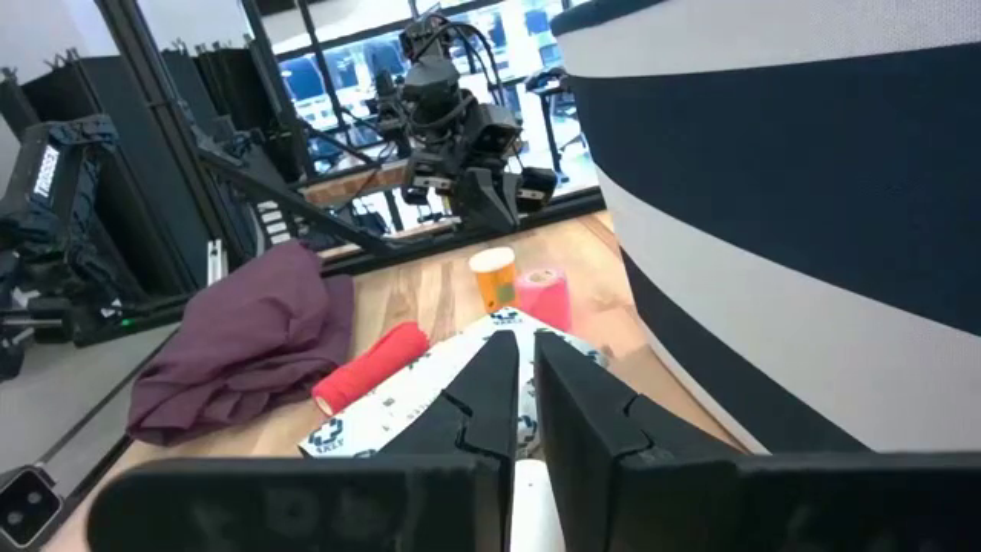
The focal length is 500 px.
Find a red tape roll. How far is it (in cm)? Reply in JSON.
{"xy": [400, 347], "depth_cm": 44.4}
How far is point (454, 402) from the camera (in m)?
0.072
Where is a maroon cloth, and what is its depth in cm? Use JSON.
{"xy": [261, 342], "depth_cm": 45.0}
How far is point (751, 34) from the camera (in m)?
0.143
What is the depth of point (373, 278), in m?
0.719
